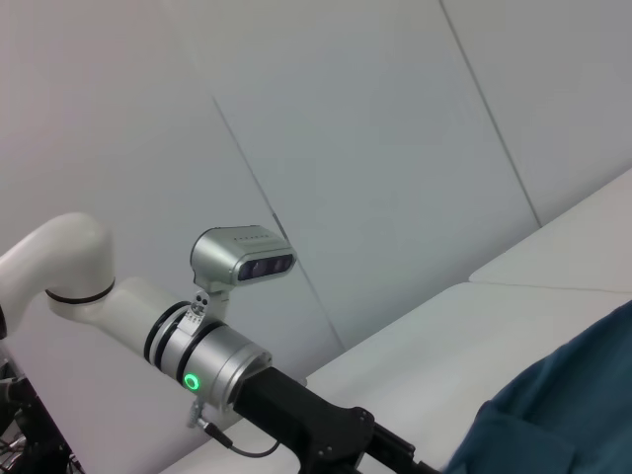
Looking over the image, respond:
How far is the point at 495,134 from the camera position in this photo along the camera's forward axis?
992 mm

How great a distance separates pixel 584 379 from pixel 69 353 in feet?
2.179

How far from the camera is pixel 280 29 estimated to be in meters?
0.890

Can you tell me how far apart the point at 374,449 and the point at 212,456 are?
414 millimetres

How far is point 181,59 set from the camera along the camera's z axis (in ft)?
2.804

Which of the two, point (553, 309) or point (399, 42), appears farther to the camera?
point (399, 42)

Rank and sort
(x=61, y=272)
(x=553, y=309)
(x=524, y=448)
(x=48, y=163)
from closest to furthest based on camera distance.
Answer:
1. (x=524, y=448)
2. (x=61, y=272)
3. (x=553, y=309)
4. (x=48, y=163)

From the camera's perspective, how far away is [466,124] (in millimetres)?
979

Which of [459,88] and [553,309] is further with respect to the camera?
[459,88]

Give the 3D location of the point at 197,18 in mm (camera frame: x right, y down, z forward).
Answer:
(-175, -315, 856)

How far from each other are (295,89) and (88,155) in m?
0.312

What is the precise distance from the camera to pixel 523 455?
0.434 metres

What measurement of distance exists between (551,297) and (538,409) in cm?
24.0

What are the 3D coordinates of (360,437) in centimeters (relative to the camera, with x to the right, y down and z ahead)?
(2.9, 14.5, 44.1)

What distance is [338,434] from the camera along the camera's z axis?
43.8cm

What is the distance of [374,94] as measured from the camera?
36.88 inches

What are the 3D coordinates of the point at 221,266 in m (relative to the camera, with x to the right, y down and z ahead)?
(-0.084, 0.022, 0.501)

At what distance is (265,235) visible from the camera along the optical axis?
552 millimetres

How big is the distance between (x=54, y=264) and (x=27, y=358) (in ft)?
1.308

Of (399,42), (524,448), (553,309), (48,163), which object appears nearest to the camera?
(524,448)

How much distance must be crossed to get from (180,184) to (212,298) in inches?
15.43

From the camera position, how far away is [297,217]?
3.038ft

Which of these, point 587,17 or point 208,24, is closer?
point 208,24
